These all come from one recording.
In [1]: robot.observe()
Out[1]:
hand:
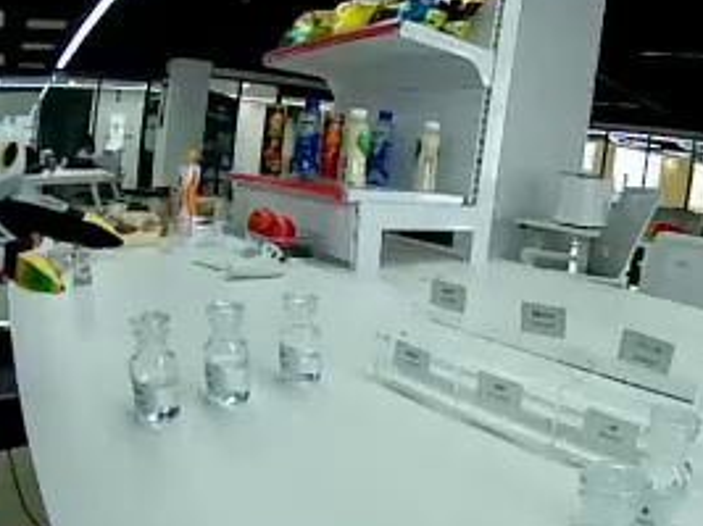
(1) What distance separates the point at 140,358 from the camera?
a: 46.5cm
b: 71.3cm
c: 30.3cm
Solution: a
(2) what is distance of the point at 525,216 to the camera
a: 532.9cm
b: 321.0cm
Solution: b
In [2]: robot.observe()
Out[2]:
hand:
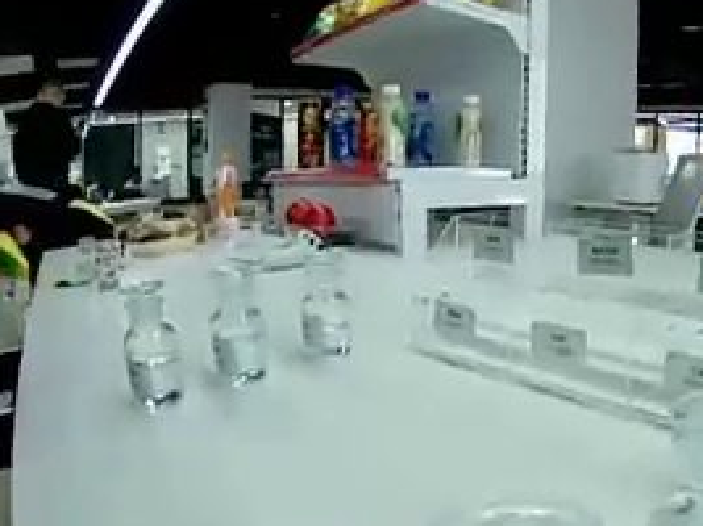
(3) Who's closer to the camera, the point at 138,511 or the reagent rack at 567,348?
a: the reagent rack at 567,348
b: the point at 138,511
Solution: b
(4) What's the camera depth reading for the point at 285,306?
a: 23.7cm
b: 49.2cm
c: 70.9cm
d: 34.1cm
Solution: c
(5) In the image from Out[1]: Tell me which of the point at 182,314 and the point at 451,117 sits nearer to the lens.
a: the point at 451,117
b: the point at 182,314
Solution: b
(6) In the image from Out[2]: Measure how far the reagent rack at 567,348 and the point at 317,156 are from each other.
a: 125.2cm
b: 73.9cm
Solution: a
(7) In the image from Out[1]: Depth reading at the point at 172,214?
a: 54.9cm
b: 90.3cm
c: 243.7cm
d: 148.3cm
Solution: d
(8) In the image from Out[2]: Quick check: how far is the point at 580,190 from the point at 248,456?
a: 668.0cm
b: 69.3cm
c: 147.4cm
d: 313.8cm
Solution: d
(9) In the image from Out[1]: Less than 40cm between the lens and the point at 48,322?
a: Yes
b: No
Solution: b
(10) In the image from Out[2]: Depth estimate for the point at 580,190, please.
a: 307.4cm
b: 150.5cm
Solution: a
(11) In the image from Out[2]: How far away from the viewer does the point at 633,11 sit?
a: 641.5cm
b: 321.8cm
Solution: b
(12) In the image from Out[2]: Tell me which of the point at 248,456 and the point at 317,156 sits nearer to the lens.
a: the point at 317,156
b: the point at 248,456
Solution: b
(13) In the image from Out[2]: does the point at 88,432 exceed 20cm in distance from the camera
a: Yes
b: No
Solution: a
